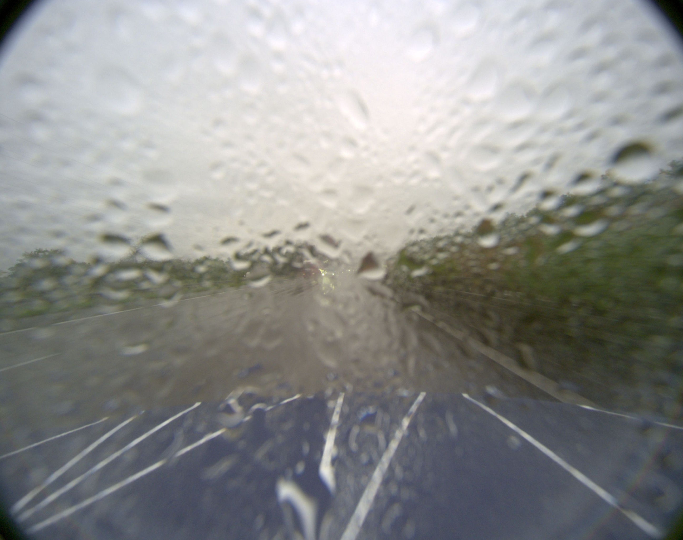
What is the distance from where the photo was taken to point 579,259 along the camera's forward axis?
3348 mm

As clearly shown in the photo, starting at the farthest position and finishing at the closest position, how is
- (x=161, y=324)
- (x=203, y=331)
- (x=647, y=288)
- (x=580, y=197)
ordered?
(x=580, y=197) → (x=161, y=324) → (x=203, y=331) → (x=647, y=288)

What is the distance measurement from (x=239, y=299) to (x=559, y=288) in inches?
587

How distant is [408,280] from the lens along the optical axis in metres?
13.1

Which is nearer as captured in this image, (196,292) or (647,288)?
(647,288)

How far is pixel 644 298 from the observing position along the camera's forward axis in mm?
2684

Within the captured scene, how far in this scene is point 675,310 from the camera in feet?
7.46

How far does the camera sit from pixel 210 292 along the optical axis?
2143 centimetres

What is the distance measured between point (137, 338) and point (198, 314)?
3.36 m

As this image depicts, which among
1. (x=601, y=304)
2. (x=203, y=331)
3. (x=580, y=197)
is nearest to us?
(x=601, y=304)

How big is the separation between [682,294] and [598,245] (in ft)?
4.18

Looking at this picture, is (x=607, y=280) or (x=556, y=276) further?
(x=556, y=276)

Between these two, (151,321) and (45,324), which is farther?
(45,324)

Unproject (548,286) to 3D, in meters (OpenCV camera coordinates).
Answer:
(3.65, 0.24, 4.26)

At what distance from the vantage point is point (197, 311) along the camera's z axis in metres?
10.6

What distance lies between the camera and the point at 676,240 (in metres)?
2.58

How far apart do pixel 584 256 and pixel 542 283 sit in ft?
3.43

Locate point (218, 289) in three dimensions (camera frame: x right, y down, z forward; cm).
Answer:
(-1294, 172, 2506)

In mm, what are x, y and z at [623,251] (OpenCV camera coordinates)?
(3803, -281, 3246)

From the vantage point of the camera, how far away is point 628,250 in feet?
10.2

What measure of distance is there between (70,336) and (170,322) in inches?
94.8

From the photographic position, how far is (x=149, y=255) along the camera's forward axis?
38.2 meters

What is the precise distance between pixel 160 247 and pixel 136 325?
3669cm
